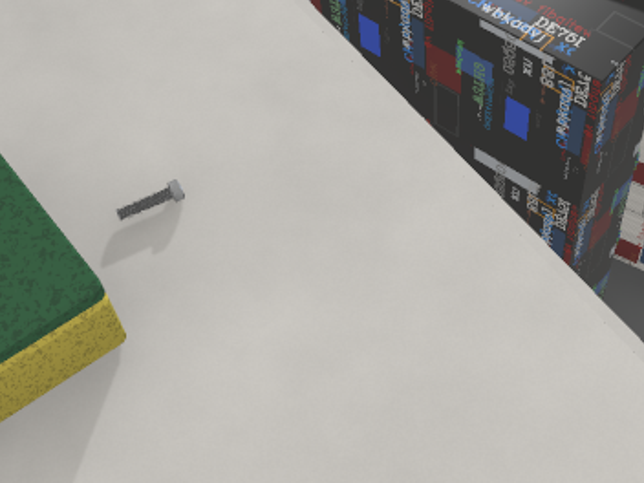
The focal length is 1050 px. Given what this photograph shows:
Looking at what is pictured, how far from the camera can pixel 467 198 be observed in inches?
11.95

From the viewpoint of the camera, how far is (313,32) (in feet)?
1.146

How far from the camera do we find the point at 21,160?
32.8 cm

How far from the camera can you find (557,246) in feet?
1.969

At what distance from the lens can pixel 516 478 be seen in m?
0.252

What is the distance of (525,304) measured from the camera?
28.1 centimetres

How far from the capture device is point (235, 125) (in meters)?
0.328

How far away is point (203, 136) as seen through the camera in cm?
32.7
